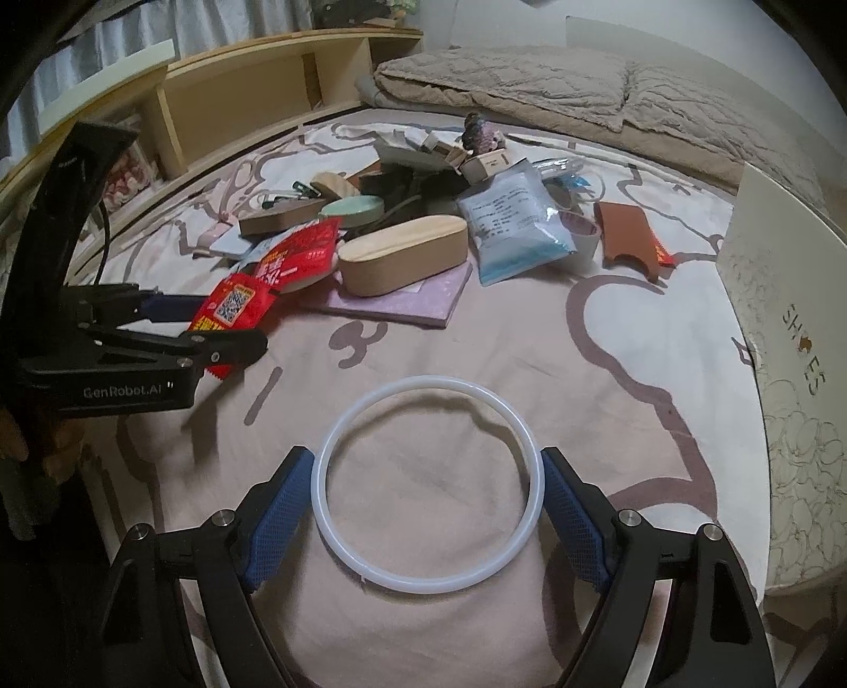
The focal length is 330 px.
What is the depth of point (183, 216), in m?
0.311
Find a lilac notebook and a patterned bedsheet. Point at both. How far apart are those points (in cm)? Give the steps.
Lilac notebook: at (402, 301), depth ≈ 18.1 cm
Patterned bedsheet: at (609, 370), depth ≈ 14.5 cm
Offset across the image ≈ 11.1 cm
Depth offset = 18.1 - 14.5 = 3.6 cm
Straight-line distance = sqrt(offset across the image^2 + depth offset^2) = sqrt(11.1^2 + 3.6^2) = 11.7 cm
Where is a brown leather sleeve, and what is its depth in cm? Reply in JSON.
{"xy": [627, 235], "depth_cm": 20.8}
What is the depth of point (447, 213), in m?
0.239
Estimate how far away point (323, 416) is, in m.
0.140
